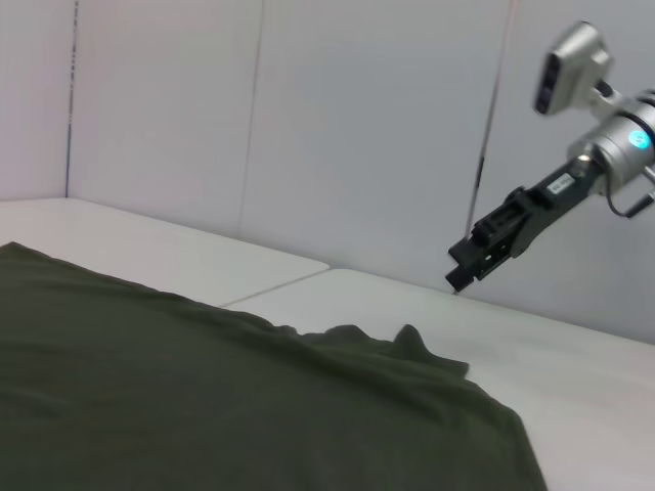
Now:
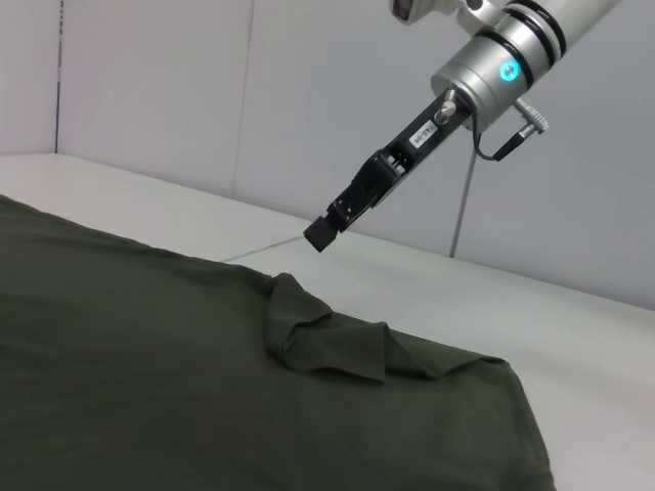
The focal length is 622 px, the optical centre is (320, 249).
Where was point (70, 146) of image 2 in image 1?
[79, 189]
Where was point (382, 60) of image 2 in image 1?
[383, 105]
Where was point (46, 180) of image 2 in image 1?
[57, 225]
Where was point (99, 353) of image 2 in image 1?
[110, 401]
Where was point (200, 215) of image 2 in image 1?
[207, 257]
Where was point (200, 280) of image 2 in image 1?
[207, 324]
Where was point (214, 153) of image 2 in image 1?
[220, 196]
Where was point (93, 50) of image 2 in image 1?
[103, 98]
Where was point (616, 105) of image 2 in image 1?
hidden
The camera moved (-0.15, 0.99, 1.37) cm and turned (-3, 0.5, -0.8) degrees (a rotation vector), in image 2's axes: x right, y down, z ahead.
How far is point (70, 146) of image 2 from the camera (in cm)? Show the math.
In image 1: (79, 189)
Lens distortion: small
Corrected for the turn = (79, 189) rotated by (3, -0.5, 0.8) degrees = (72, 152)
Shift in y = 152 − 146 = 6 px, too small to triangulate
Estimated depth ≈ 111.4 cm
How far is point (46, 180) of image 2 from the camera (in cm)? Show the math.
In image 1: (57, 225)
Lens distortion: small
Corrected for the turn = (57, 225) rotated by (3, -0.5, 0.8) degrees = (50, 188)
Shift in y = 188 − 180 = 8 px, too small to triangulate
Estimated depth ≈ 91.2 cm
